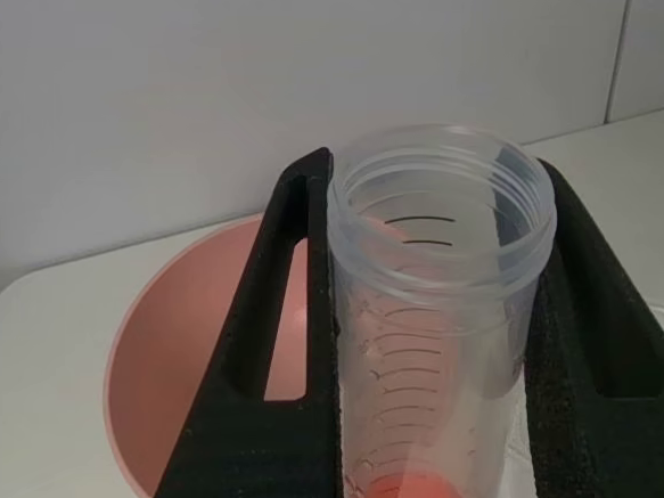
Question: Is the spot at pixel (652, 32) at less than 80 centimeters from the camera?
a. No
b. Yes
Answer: b.

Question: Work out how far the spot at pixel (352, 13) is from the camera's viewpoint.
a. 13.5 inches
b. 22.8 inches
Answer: a.

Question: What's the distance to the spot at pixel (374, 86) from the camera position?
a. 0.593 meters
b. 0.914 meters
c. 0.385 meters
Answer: c.

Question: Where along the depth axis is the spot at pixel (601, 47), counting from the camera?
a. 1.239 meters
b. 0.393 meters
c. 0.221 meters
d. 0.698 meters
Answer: b.

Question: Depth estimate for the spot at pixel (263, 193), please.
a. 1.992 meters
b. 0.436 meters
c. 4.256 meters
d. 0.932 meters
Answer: b.

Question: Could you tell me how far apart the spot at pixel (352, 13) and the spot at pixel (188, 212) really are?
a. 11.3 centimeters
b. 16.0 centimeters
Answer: b.

